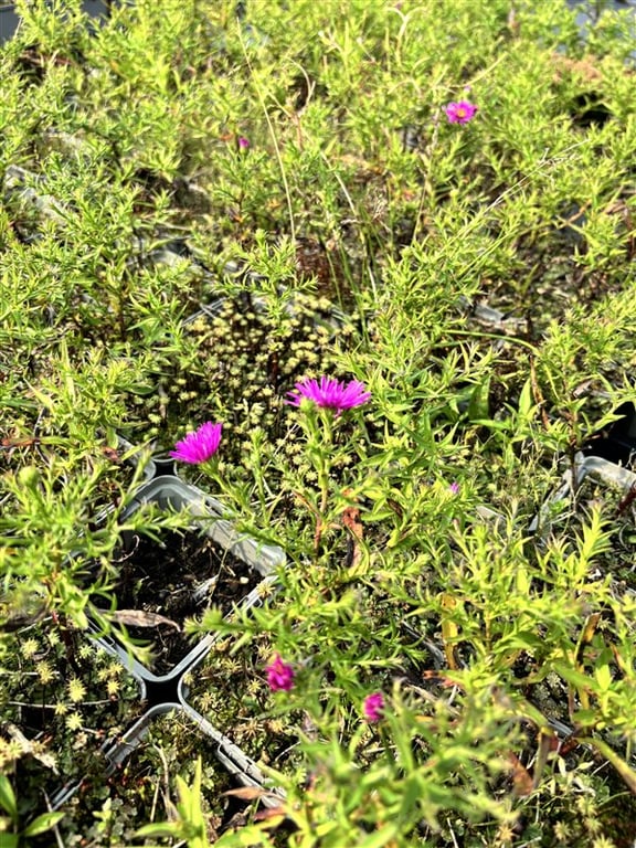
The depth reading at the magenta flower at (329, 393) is 385 millimeters.
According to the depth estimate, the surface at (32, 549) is 358 millimeters from the camera.
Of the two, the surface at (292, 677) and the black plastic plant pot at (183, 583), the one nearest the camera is the surface at (292, 677).
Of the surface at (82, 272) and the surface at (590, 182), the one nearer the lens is the surface at (82, 272).
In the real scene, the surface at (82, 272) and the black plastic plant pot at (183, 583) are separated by 167 millimeters, point to point.
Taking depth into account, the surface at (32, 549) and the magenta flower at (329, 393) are 129 millimeters apart.
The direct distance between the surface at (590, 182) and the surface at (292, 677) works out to 374 millimeters.
